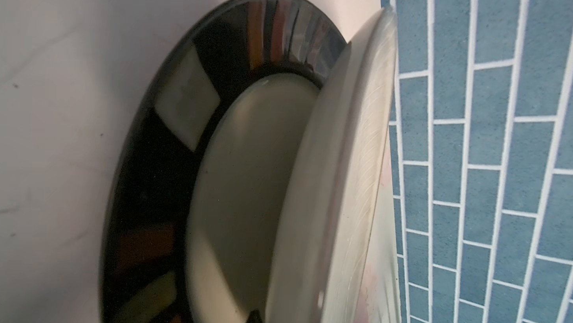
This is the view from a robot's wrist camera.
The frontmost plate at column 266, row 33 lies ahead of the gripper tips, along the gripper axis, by 7 cm.
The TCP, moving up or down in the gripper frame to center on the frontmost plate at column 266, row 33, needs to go 8 cm up.
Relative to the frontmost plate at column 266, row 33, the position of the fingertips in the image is lower.
